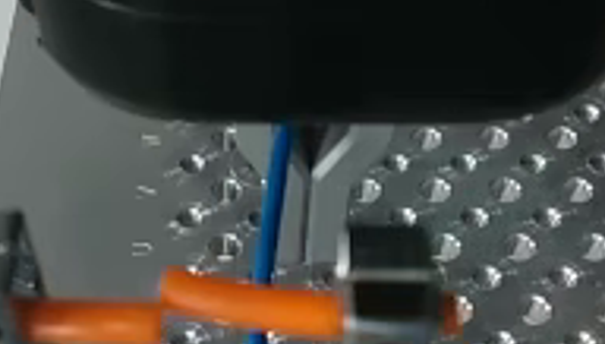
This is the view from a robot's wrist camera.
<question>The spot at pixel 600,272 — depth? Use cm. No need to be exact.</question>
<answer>roughly 26 cm</answer>
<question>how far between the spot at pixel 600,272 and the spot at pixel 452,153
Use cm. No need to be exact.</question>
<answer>roughly 5 cm</answer>
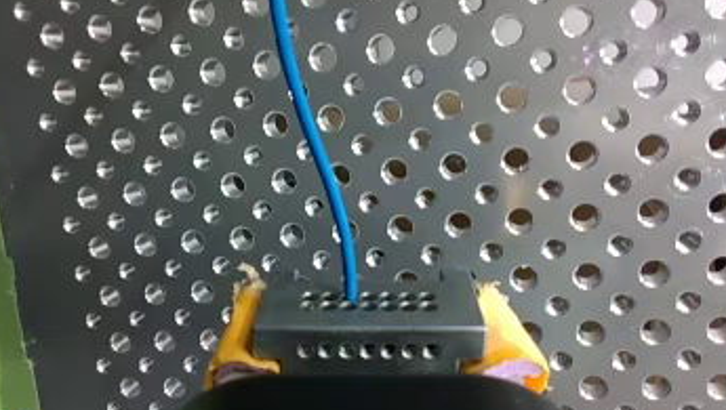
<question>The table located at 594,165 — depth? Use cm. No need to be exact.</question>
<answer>roughly 20 cm</answer>
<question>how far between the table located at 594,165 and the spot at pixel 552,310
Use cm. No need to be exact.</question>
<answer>roughly 5 cm</answer>
